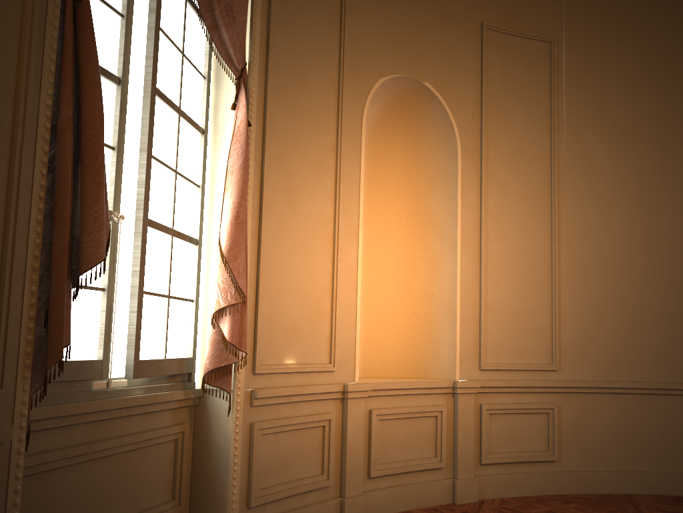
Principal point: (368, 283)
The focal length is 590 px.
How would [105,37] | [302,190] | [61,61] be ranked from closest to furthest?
1. [61,61]
2. [105,37]
3. [302,190]

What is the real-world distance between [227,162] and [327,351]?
1.31 metres

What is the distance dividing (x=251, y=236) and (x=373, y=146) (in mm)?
1829

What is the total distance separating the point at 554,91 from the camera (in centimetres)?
499

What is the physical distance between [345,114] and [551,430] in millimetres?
2907

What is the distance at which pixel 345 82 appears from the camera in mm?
3969

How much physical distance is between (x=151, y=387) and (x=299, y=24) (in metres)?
2.35

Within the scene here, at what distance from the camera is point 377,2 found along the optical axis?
4.27m

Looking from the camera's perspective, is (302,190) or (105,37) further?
(302,190)

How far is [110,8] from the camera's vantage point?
2.62m

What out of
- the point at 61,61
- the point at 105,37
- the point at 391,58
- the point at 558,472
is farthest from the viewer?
the point at 558,472

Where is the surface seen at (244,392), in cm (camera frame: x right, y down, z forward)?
(-67, 58, 319)

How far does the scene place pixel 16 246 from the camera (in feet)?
5.87

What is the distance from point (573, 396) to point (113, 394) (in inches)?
141

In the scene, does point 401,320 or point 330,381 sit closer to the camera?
point 330,381

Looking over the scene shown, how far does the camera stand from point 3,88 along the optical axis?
5.75 feet

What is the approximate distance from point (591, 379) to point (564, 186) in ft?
5.27

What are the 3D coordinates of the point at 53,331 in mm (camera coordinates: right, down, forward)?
(-1021, 154, 1913)

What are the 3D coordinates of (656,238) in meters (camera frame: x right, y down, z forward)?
(2.42, -0.38, 4.97)

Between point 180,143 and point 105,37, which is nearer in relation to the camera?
point 105,37

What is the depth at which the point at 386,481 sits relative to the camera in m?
4.06

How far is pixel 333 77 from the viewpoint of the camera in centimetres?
392

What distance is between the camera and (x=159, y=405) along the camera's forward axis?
2899 mm
